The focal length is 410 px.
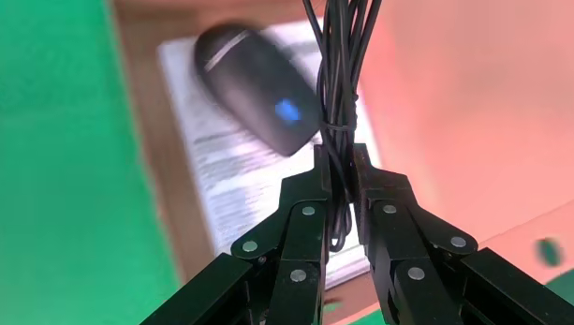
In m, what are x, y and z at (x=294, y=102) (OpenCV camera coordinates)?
(0.006, -0.044, 0.302)

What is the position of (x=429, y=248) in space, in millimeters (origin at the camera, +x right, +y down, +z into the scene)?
(36, 22, 101)

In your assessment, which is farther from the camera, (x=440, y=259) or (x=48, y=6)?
(x=48, y=6)

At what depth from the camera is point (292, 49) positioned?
347mm

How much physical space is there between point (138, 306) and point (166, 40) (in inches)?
7.72

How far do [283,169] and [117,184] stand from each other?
4.88 inches

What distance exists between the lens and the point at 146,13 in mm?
314

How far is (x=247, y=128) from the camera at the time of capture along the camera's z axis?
31.5 cm

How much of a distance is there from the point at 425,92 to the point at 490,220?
0.110m

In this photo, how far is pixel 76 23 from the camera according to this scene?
30.6 centimetres

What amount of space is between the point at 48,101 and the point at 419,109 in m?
0.266

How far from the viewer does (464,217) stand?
303 mm

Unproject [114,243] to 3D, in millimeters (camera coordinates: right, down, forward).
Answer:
(-119, 57, 294)

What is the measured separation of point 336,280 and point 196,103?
18.3 centimetres

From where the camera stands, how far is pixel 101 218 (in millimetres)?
293

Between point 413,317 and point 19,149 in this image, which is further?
point 19,149

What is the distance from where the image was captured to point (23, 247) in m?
0.276

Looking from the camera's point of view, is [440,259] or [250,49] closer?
[440,259]

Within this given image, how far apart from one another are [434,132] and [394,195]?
0.200m

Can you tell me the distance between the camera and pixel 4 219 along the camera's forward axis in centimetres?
27.4

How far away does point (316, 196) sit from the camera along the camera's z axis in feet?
0.408
